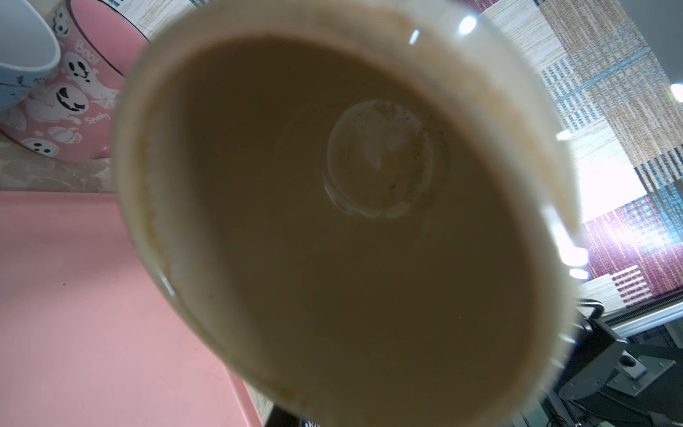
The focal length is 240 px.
Question: What is the full left/right, up/down, forward/back move of the jaws toward the pink plastic tray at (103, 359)?
Answer: left by 17.7cm, down by 10.0cm, forward by 5.9cm

Question: Relative to the hand, does the mug at (60, 122) fall on the left or right?
Answer: left

Question: How far does the TCP still need to travel forward to reach the level of the mug at (60, 122)?
Answer: roughly 14.9cm

